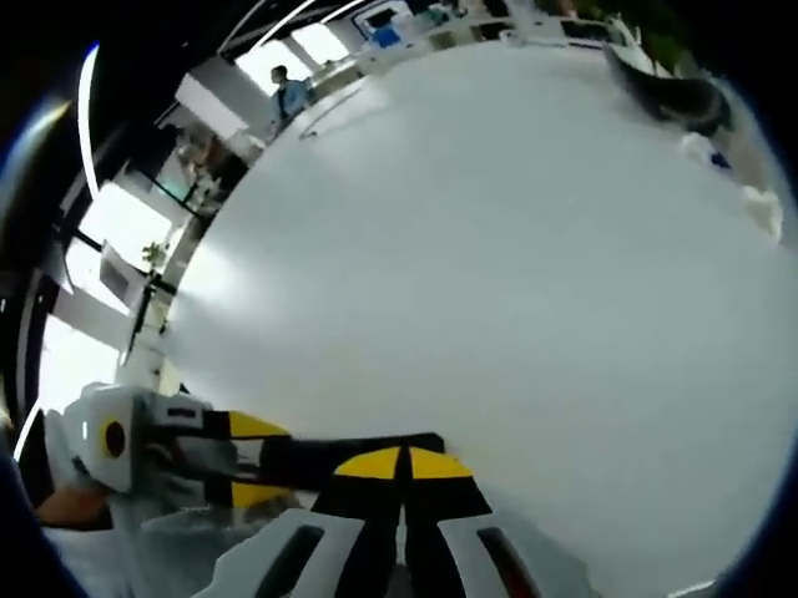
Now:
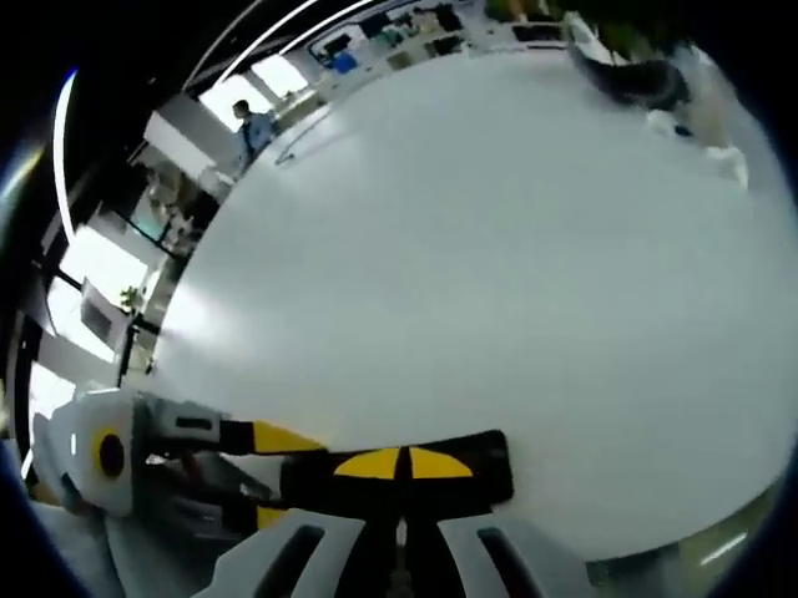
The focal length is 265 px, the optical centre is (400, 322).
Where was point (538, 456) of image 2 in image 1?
hidden
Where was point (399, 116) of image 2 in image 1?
[433, 98]
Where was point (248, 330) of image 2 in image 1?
[259, 303]
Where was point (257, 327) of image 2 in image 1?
[267, 301]
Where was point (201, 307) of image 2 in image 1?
[219, 271]
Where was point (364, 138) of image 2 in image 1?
[394, 118]
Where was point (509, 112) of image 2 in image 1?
[545, 109]
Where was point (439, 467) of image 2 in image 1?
on the gripper
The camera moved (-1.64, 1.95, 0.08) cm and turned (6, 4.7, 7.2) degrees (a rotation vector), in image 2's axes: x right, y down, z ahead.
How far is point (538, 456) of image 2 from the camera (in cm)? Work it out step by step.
In image 1: hidden, so can't triangulate
Depth by eye: about 10.5 cm
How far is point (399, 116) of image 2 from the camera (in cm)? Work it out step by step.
In image 1: (433, 98)
Lens distortion: too large to triangulate
Depth by eye: about 34.4 cm
